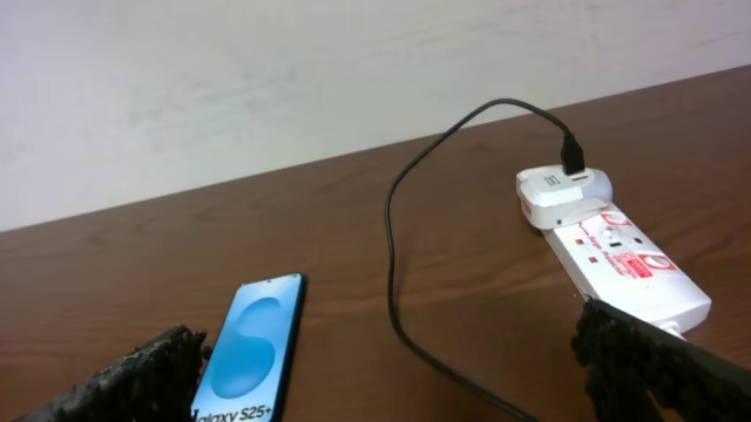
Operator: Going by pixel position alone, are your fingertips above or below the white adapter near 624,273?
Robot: In the 2D image, the fingertips are below the white adapter near 624,273.
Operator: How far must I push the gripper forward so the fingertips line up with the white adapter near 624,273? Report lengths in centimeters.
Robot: The white adapter near 624,273: 14.9 cm.
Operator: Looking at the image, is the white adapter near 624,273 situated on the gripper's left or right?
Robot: For the white adapter near 624,273, it's right.
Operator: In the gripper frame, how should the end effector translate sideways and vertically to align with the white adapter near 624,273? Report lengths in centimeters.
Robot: Move the gripper 17.4 cm right and 7.8 cm down.
